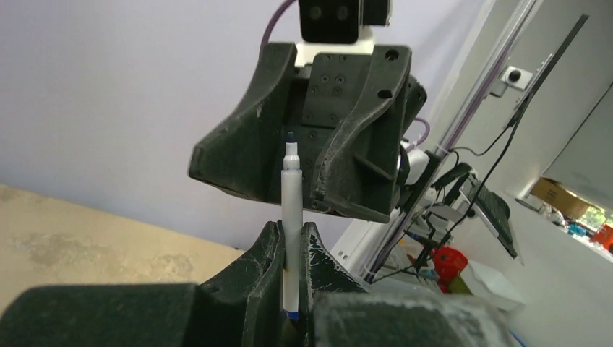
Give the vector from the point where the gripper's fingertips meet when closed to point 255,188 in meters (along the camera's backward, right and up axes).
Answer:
(-0.014, -0.021, 0.018)

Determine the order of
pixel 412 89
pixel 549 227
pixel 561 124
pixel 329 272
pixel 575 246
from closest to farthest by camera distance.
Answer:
pixel 329 272
pixel 412 89
pixel 575 246
pixel 549 227
pixel 561 124

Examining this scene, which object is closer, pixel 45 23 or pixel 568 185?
pixel 45 23

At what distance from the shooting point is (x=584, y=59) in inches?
98.24

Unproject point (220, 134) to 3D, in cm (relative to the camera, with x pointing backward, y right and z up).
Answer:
(-12.5, -3.6, 1.7)

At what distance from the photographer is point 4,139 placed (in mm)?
642

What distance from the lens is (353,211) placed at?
0.138 m

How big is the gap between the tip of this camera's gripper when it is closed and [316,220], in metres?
0.674

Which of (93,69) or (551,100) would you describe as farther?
(551,100)

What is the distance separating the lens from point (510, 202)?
9.530 feet

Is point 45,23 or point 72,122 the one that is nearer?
point 45,23

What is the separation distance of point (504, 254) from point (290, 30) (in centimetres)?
294.7

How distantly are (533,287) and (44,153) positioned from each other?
312.8 centimetres

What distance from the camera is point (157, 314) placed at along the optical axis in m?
0.033

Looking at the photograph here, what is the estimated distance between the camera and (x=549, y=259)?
245.4 centimetres

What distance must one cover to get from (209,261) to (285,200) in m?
0.628

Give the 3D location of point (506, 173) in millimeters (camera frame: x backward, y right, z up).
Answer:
(-2847, 1802, 34)

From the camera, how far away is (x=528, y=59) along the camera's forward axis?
2.389 metres

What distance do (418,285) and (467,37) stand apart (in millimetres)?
722

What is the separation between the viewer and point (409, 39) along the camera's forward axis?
2.409ft

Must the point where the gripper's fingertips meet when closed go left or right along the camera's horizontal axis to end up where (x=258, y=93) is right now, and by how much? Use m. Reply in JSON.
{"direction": "left", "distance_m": 0.020}

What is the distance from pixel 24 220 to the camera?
57.8 cm

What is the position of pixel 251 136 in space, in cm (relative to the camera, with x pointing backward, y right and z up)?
(-14.9, -2.8, 1.9)

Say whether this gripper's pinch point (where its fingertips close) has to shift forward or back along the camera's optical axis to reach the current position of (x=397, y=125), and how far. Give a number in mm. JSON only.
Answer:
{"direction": "forward", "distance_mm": 21}

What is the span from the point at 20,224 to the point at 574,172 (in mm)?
3564

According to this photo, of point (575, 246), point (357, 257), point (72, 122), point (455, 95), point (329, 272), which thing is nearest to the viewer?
point (329, 272)

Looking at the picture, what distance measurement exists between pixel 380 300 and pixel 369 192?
0.447 feet
